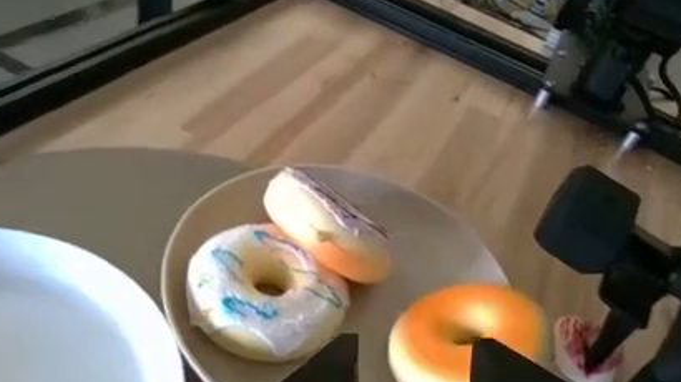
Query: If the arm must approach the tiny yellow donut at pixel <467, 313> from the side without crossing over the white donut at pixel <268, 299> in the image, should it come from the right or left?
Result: Right
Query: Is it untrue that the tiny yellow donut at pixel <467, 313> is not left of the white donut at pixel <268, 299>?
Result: No
